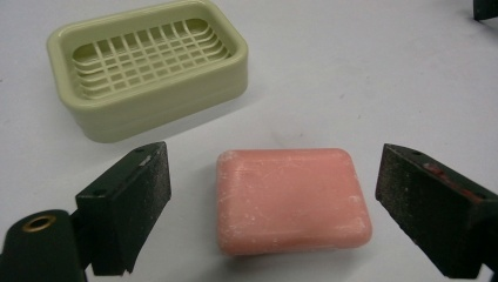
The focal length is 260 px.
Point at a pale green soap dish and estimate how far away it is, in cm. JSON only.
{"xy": [146, 65], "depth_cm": 18.2}
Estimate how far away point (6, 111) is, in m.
0.173
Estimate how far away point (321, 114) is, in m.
0.192
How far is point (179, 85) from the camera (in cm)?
15.8
